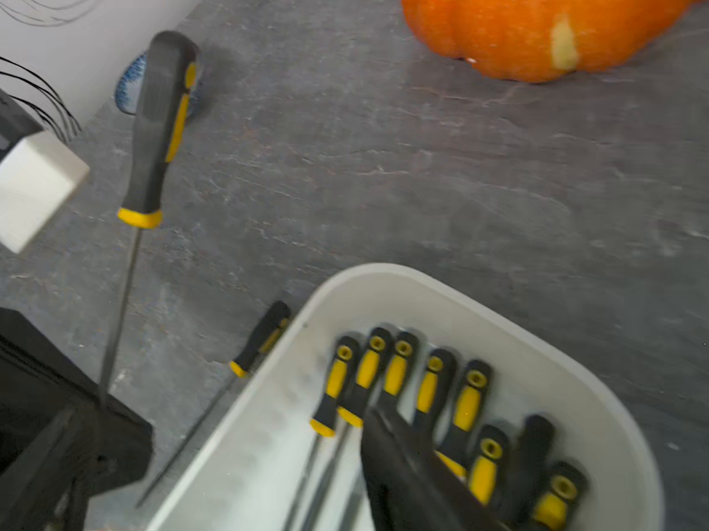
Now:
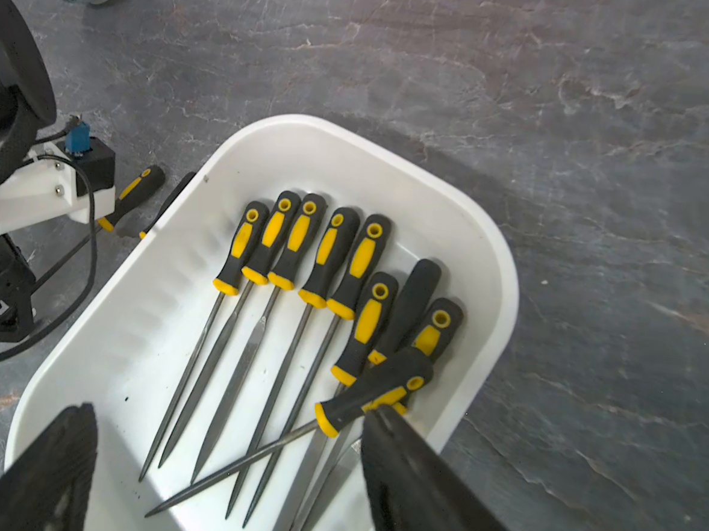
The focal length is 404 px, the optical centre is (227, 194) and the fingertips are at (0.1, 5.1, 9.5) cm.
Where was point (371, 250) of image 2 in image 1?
[475, 400]
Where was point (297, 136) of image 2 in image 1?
[391, 284]
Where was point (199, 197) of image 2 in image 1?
[298, 342]
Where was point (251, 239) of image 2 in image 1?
[345, 378]
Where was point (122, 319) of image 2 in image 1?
[225, 463]
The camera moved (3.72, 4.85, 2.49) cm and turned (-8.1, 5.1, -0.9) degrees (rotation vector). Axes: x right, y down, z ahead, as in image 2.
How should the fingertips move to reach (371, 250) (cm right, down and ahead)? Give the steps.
In image 1: (475, 400)
Lens distortion: small, but non-square pixels can throw off triangulation
Depth by eye ≈ 23.6 cm
Right of the camera ≈ 8.4 cm
Down from the camera ≈ 3.0 cm
From the fingertips = (right, down, depth) − fingertips = (8.4, 3.0, 23.6) − (0.1, 5.1, 9.5) = (8.3, -2.1, 14.1) cm
Is that point where the fingertips would close? no
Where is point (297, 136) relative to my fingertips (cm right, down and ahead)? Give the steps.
In image 1: (391, 284)
Lens distortion: small, but non-square pixels can throw off triangulation
Depth by eye ≈ 24.0 cm
Right of the camera ≈ 4.1 cm
Down from the camera ≈ -3.2 cm
From the fingertips = (right, down, depth) − fingertips = (4.1, -3.2, 24.0) − (0.1, 5.1, 9.5) = (4.0, -8.3, 14.5) cm
Is that point where the fingertips would close? no
